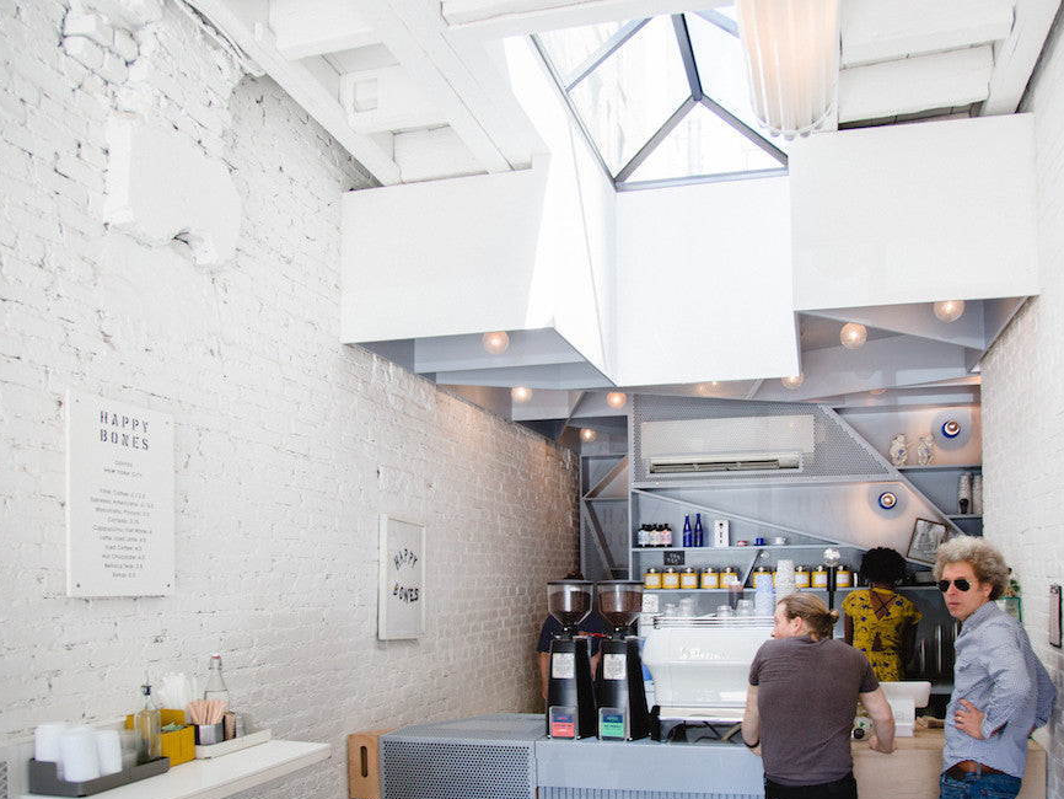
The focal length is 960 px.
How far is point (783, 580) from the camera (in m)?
6.656
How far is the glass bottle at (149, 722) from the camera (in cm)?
315.0
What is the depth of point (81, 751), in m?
2.779
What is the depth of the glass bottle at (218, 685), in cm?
356.4
